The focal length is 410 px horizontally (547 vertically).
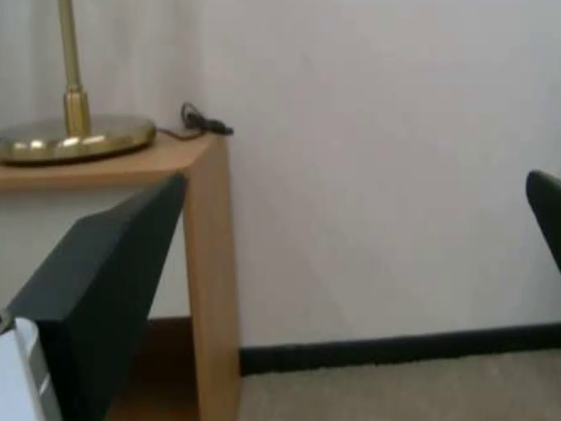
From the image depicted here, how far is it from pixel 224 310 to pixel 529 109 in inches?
27.70

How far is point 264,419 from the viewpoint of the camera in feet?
2.798

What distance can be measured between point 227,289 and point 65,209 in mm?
328

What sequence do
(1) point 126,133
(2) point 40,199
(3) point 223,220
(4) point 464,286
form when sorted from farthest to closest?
(4) point 464,286, (3) point 223,220, (1) point 126,133, (2) point 40,199

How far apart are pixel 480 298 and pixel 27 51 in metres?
1.041

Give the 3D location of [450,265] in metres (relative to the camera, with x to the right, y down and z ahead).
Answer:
(0.387, 0.094, 0.912)

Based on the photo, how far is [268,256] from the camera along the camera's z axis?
3.020ft

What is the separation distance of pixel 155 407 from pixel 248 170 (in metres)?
0.380

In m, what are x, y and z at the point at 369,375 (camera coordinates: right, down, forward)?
(0.201, 0.278, 0.926)

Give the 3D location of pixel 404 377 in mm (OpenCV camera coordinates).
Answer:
(276, 278, 910)

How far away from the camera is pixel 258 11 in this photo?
0.814 m

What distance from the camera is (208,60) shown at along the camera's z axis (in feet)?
2.751

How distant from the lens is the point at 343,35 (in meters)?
0.817

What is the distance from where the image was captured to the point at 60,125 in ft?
2.417

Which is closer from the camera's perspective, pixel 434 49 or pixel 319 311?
pixel 434 49

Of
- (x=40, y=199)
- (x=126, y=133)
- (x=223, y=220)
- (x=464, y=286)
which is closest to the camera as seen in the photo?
(x=40, y=199)

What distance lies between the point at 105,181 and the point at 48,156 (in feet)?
0.320

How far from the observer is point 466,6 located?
79.2 cm

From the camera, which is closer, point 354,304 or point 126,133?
point 126,133

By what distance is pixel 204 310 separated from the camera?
2.062 ft

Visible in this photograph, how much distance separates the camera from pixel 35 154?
1.896 ft

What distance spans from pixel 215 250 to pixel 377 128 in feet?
1.274

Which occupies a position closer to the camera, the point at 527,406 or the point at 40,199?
the point at 40,199
